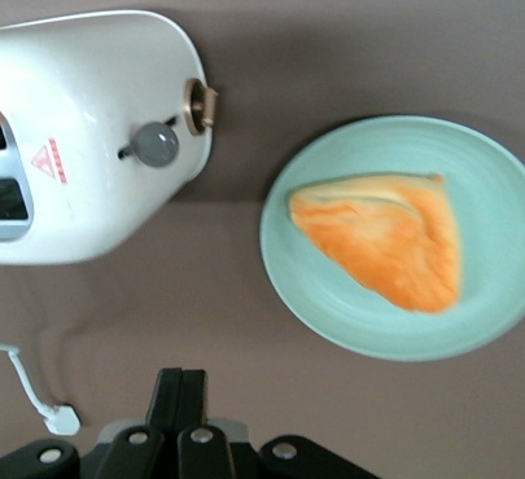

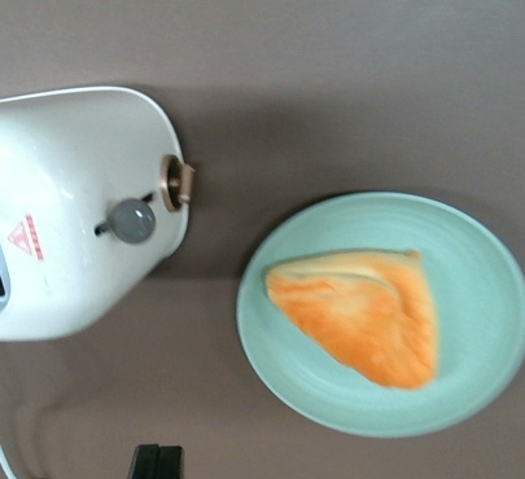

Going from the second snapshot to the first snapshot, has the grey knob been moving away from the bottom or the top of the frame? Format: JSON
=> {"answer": "the bottom"}
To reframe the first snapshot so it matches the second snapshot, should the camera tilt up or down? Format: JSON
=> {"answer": "up"}
